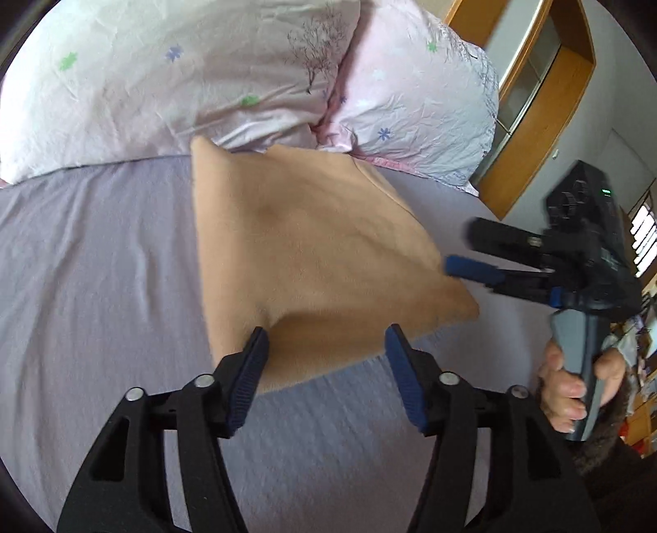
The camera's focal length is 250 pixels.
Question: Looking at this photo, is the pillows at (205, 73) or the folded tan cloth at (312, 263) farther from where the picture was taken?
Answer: pillows

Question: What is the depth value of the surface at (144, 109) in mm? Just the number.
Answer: 177

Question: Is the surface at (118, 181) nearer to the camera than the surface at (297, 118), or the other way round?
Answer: surface at (118, 181)

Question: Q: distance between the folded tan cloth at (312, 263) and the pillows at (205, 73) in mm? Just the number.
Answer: 244

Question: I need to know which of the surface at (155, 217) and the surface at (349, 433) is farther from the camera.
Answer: surface at (155, 217)

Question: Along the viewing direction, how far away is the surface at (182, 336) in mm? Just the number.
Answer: 130

